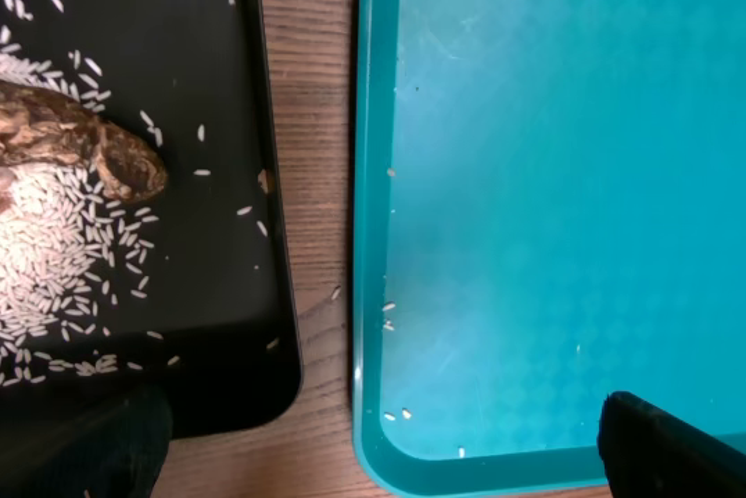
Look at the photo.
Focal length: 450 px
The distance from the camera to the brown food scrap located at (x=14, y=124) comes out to fifteen centimetres.
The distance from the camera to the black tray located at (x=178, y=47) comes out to seventeen centimetres.
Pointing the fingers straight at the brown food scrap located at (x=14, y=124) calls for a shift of twelve centimetres to the left and four centimetres up.
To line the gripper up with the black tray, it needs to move eight centimetres to the left.
